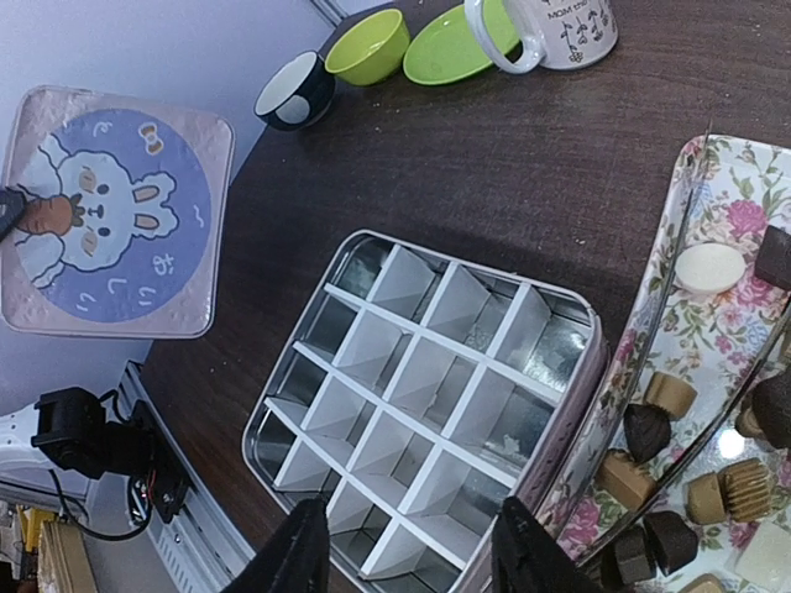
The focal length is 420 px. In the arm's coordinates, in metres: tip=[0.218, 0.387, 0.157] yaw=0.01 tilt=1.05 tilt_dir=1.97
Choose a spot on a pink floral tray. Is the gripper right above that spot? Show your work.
Pink floral tray: at (710, 340)
Spot straight below the gripper: (549, 504)
Offset right in the picture ≈ 0.098 m
Offset up in the picture ≈ 0.065 m
Picture right, in the arm's axes = (cos(yaw), sin(yaw)) = (cos(0.01), sin(0.01)) = (1.000, 0.010)
Picture up, in the arm's axes = (-sin(yaw), cos(yaw)) = (-0.010, 1.000)
Move = offset right * picture right + offset up * picture up = 0.098 * (1.000, 0.010) + 0.065 * (-0.010, 1.000) = (0.097, 0.066) m
Target = tip + move = (0.218, 0.387) + (0.097, 0.066) = (0.315, 0.453) m
Distance to move = sqrt(0.097^2 + 0.066^2) = 0.117 m
Lined up (within 0.02 m)? 0.117 >= 0.02, so no
